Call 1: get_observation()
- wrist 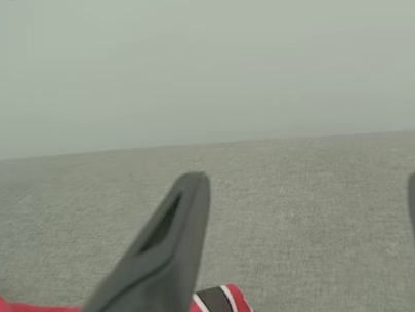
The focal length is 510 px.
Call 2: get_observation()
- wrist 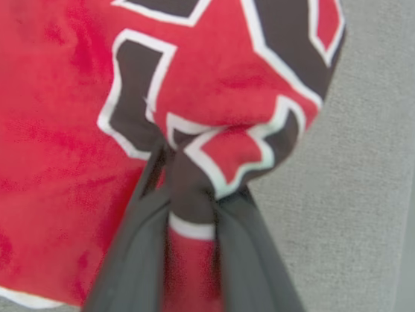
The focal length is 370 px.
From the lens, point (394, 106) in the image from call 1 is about 0.644 m away.
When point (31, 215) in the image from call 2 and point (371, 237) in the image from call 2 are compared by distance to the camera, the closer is point (31, 215) in the image from call 2.
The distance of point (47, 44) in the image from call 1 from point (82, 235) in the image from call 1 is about 0.440 m.
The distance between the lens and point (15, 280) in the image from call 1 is 0.364 m.
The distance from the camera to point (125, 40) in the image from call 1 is 0.718 m.
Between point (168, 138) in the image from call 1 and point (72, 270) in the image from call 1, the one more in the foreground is point (72, 270) in the image from call 1.
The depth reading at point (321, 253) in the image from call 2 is 0.258 m.
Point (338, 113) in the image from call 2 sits 0.261 m from the camera.
